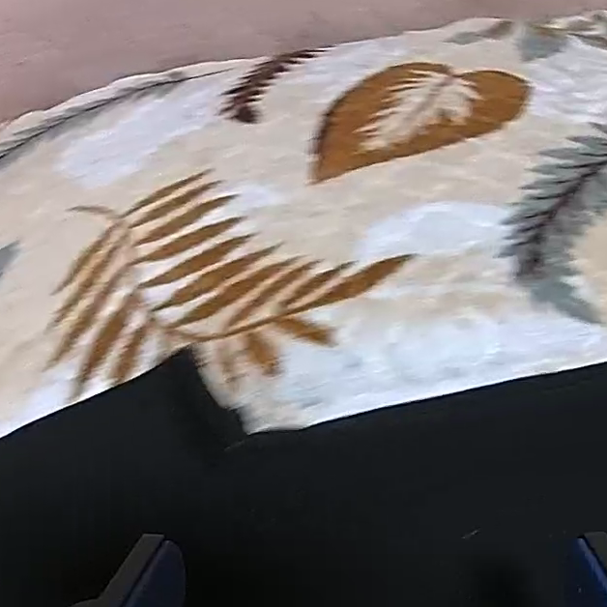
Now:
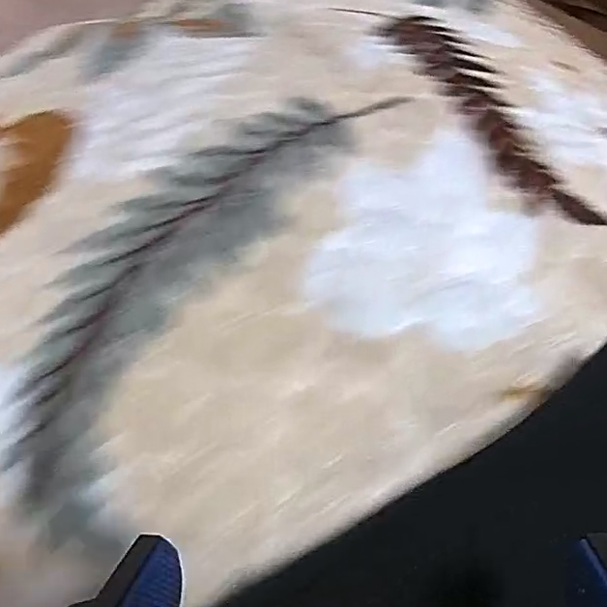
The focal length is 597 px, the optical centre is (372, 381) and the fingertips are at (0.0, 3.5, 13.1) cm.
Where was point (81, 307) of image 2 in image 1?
[554, 186]
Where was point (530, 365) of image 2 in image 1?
out of view
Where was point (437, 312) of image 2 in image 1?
out of view
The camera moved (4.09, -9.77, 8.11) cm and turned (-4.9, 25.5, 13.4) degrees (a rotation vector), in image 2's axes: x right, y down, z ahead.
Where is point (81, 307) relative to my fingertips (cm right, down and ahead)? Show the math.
In image 1: (554, 186)
Lens distortion: too large to triangulate
Depth ≈ 18.8 cm
Right of the camera ≈ -10.1 cm
Down from the camera ≈ -2.6 cm
Offset = (right, down, depth) - fingertips = (-10.1, -2.6, 18.8) - (0.0, 3.5, 13.1) = (-10.1, -6.1, 5.7) cm
Between the fingers? no
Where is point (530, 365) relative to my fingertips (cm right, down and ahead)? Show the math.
In image 1: out of view, so can't triangulate
Depth ≈ 19.8 cm
Right of the camera ≈ 5.4 cm
Down from the camera ≈ -0.5 cm
Offset = (right, down, depth) - fingertips = (5.4, -0.5, 19.8) - (0.0, 3.5, 13.1) = (5.4, -4.0, 6.7) cm
Between the fingers? no
